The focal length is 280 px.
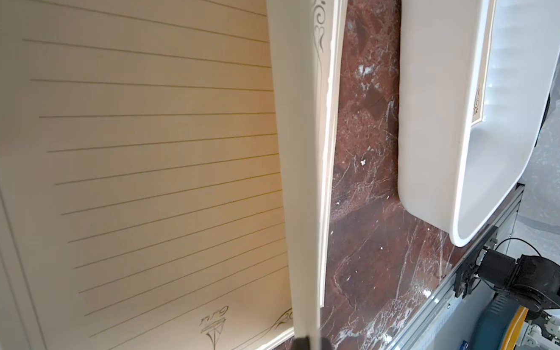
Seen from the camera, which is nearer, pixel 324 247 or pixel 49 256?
pixel 49 256

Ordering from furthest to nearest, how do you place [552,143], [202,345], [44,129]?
[552,143], [202,345], [44,129]

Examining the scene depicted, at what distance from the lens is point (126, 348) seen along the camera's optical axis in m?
0.157

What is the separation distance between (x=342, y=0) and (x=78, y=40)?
0.142 metres

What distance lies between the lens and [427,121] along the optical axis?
0.207 meters

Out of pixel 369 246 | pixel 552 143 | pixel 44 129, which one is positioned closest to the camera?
pixel 44 129

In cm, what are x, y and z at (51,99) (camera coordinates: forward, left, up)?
(11.8, 8.3, 2.6)

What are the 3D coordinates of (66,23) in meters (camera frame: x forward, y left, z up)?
(0.115, 0.076, 0.051)

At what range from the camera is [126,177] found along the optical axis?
5.42 inches

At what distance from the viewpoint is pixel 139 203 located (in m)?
0.144

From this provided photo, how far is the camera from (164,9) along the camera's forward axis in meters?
0.132

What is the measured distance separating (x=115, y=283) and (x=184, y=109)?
0.085 m

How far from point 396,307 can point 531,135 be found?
276 mm

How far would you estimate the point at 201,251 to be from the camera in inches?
6.68

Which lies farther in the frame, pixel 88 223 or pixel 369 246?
pixel 369 246

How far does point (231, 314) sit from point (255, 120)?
123 millimetres

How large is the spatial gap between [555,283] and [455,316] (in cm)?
20.3

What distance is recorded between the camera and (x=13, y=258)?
121 mm

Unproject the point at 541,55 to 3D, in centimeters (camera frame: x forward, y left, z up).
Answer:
(30.7, -30.7, 13.1)

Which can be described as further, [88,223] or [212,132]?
[212,132]

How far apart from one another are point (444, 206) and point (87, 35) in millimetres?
239

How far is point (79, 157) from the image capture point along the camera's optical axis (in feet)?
0.414

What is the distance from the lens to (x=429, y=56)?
0.195 metres
